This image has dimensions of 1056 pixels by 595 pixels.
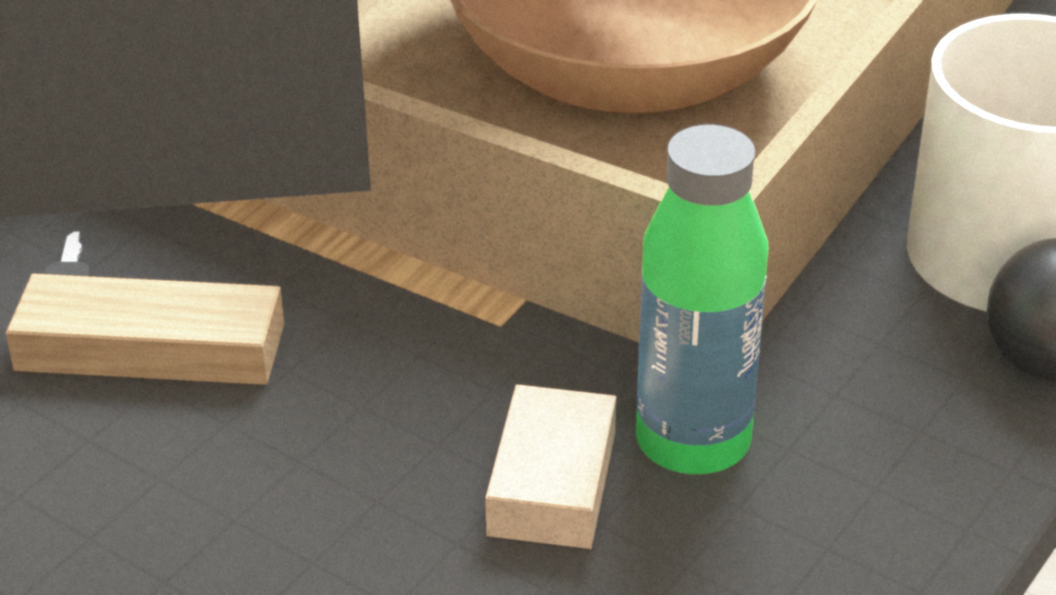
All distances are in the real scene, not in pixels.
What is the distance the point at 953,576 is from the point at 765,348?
137mm

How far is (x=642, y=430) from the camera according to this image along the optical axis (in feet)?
2.54

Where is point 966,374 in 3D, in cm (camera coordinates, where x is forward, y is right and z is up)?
(81.2, 17.6, -3.1)

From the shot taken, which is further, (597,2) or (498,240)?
(597,2)

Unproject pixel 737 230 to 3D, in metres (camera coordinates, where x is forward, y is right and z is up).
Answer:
(0.705, 0.073, 0.023)

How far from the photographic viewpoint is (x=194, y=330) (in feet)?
2.63

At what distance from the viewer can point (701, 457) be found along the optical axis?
76.3cm

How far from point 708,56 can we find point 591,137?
0.09 meters

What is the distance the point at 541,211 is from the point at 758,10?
0.23 meters

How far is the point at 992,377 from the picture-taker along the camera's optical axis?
81.0 centimetres

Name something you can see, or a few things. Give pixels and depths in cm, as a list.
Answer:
- box (551,467): 74.2 cm
- mug (984,155): 79.8 cm

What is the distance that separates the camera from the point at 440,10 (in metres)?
1.02

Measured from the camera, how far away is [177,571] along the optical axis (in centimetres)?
73.2

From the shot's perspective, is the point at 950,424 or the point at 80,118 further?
the point at 950,424

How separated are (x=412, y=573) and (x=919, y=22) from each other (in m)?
0.35

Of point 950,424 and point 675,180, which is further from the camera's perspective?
point 950,424

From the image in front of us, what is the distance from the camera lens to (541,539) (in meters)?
0.74

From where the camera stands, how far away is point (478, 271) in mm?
855
